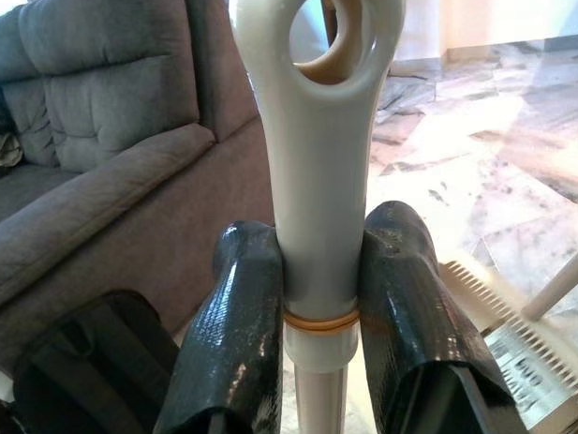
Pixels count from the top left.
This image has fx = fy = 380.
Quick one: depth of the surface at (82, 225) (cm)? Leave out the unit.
80.0

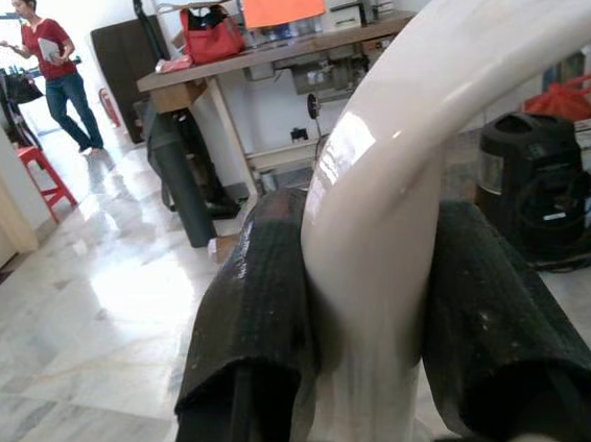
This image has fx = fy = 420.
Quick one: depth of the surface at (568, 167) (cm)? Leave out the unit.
103.1

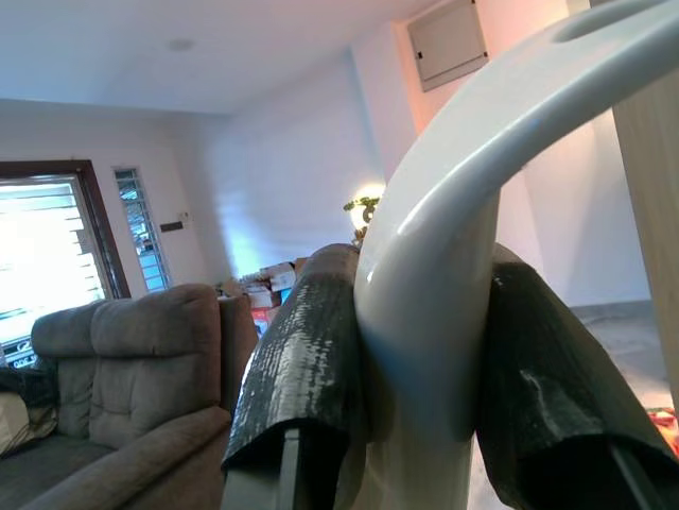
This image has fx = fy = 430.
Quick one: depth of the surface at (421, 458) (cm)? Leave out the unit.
7.6

